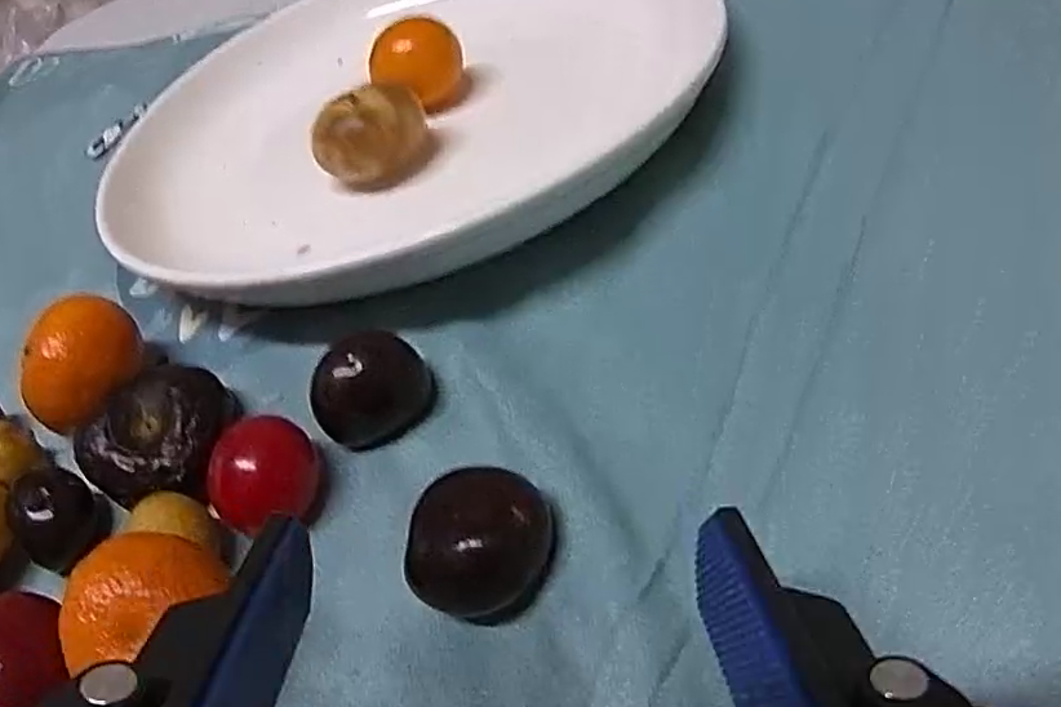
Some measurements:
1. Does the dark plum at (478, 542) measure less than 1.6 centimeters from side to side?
No
